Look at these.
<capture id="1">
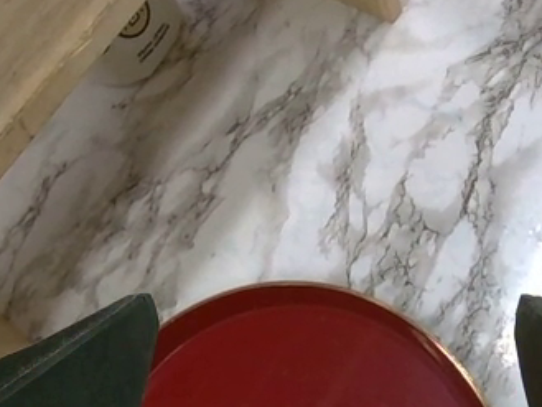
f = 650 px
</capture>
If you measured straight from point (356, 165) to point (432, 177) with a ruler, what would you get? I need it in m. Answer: 0.059
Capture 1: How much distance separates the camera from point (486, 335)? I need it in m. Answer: 0.404
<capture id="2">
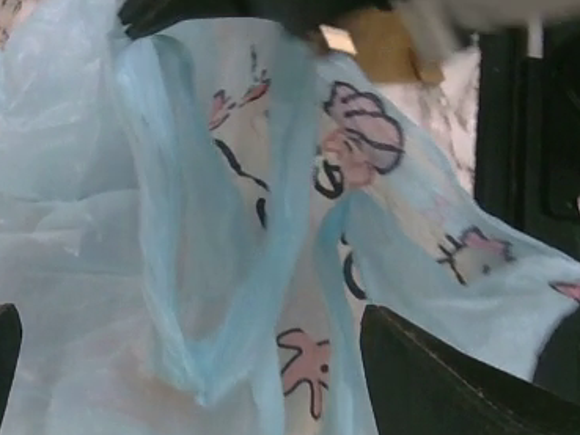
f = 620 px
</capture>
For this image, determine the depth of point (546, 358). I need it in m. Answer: 0.412
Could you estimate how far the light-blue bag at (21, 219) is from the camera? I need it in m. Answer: 0.219
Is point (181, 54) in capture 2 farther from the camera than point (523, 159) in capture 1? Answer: no
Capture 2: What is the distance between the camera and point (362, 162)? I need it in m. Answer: 0.293
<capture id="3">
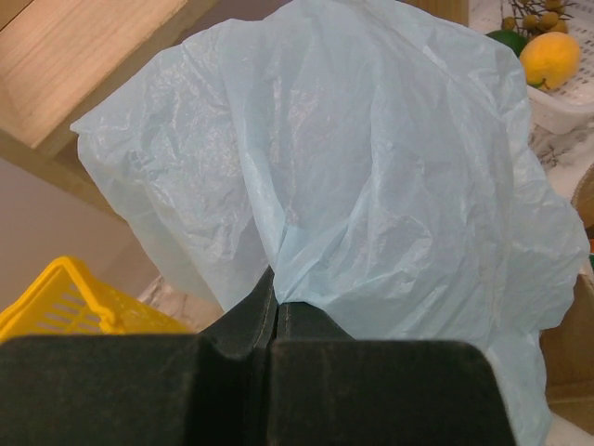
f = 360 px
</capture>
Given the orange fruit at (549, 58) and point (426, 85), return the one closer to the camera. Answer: point (426, 85)
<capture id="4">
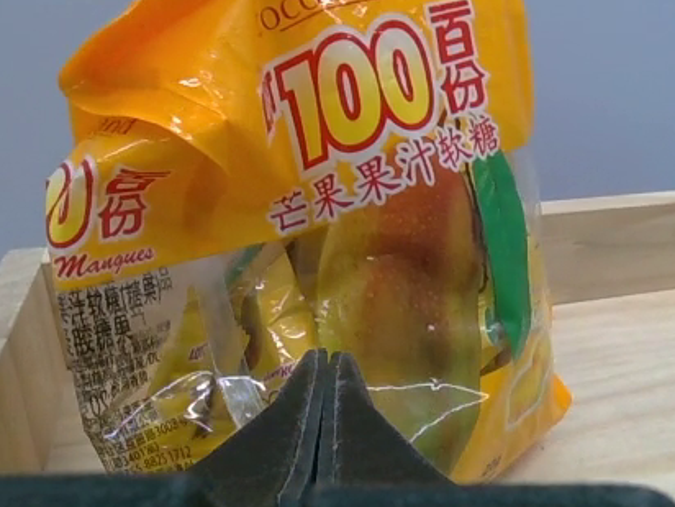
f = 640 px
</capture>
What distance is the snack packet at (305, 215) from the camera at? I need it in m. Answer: 0.156
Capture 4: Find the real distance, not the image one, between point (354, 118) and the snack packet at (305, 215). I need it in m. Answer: 0.026
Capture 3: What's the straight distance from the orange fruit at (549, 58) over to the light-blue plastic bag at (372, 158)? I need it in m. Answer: 0.549
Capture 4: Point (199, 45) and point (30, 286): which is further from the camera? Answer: point (30, 286)
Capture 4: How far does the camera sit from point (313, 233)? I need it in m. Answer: 0.156
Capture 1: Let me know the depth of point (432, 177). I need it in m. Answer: 0.460
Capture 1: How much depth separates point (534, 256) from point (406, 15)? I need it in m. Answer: 0.111
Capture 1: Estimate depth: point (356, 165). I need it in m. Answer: 0.486
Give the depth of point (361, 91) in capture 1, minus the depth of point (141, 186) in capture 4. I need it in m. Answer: 0.365
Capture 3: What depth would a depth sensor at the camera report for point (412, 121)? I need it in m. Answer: 0.128
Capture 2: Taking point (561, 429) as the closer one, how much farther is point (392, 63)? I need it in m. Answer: 0.331
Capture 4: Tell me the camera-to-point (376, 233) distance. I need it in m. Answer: 0.158
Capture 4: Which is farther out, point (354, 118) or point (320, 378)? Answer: point (354, 118)
